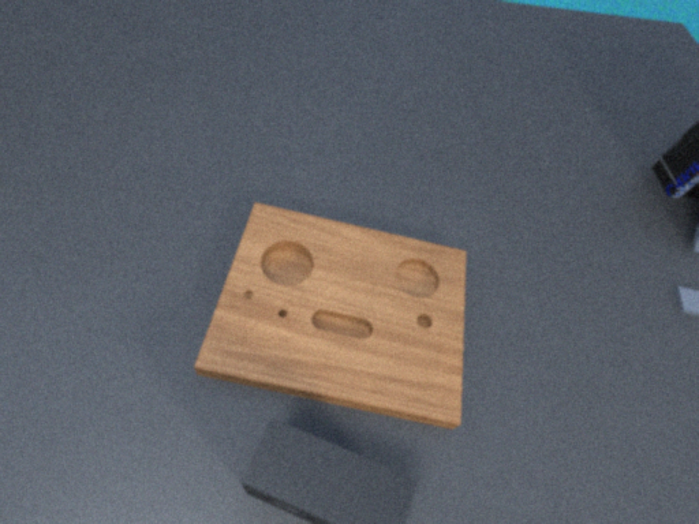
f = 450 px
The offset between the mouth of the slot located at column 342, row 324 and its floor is 0.3 inches.
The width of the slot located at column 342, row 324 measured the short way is 0.5 inches.
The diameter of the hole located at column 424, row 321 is 0.4 inches.
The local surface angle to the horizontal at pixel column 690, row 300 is 1 degree.
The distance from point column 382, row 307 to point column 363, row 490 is 4.3 inches.
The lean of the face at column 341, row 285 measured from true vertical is 90 degrees.
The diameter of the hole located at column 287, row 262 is 1.3 inches.
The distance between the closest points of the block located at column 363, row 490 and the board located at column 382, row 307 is 0.9 inches.
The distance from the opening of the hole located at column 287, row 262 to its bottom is 0.4 inches.
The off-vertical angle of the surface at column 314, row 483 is 90 degrees.
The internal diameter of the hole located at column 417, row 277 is 1.1 inches.
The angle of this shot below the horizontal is 57 degrees.
